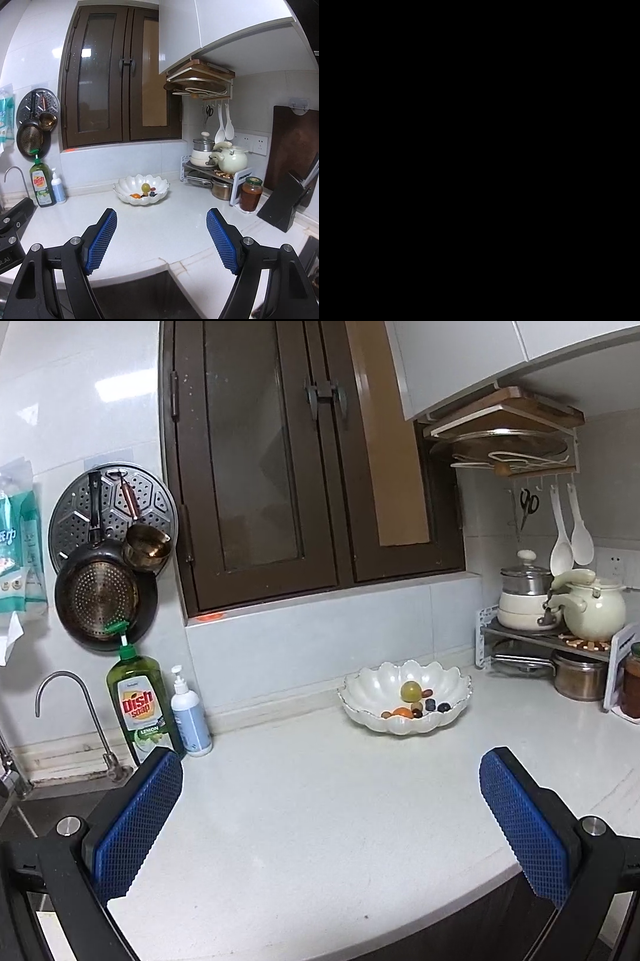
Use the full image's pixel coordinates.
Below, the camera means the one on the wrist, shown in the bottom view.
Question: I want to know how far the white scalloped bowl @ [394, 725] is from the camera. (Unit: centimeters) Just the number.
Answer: 63.3

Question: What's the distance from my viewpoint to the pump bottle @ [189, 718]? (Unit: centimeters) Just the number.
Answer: 66.4

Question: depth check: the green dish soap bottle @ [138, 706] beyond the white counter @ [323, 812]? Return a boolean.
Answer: true

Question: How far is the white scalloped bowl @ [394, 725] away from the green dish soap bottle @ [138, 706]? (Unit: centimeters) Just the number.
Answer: 47.8

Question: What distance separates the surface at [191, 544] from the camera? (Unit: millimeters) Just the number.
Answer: 754

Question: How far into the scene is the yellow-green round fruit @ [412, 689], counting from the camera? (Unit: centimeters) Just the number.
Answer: 78.6

